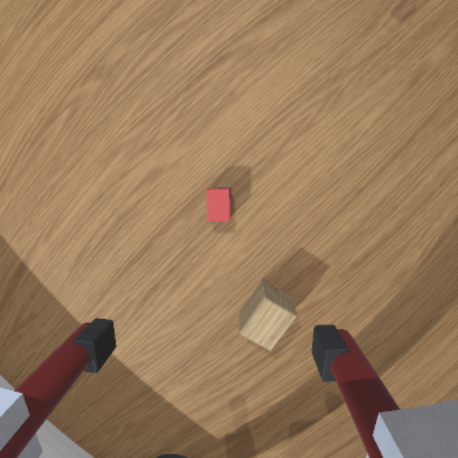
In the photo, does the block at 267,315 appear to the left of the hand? no
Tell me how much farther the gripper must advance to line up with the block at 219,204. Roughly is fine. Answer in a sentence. The forward distance from the fingertips along the gripper's pointing direction to the block at 219,204 is 26 cm.
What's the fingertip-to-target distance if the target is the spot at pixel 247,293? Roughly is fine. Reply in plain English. Straight-line range from the fingertips to the spot at pixel 247,293: 32 cm.
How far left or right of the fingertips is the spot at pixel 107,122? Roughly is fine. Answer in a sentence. The TCP must translate sideways to align with the spot at pixel 107,122, by 16 cm left.
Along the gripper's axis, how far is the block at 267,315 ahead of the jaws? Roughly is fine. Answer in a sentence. The fingertips would draw level with the block at 267,315 after a forward move of 24 cm.
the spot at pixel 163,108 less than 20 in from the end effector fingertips yes
